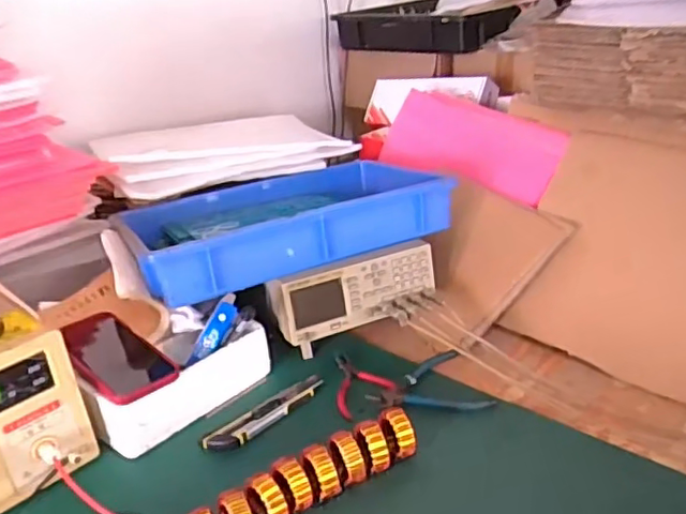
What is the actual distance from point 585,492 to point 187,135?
937 millimetres

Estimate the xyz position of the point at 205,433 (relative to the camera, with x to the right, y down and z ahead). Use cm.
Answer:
(-15.5, 19.9, 73.5)

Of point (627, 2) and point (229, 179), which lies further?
point (229, 179)

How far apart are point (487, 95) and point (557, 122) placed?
0.919 feet

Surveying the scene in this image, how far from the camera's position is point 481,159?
1.04 meters

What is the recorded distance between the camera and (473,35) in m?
1.31

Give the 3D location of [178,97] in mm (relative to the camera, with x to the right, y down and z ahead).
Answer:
(-318, -309, 1293)

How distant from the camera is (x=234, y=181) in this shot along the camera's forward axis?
103.8 cm

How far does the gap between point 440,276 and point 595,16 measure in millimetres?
404

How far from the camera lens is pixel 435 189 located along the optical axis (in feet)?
2.85

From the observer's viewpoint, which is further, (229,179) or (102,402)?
(229,179)

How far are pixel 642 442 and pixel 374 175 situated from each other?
0.59 metres

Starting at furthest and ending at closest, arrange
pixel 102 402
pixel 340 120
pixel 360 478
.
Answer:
pixel 340 120
pixel 102 402
pixel 360 478

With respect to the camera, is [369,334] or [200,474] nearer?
[200,474]

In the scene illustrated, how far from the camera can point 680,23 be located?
73.5cm

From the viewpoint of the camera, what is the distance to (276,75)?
1456 mm

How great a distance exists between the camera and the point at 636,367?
1.43 meters

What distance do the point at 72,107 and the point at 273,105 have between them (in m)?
0.46

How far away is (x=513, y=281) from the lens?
0.82 meters

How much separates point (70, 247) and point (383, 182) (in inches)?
18.79

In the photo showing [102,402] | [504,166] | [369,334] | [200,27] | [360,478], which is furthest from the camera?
[200,27]

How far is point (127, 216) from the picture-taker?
0.98 meters

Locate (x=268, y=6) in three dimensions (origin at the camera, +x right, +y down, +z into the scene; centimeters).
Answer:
(-15.6, -53.2, 140.4)
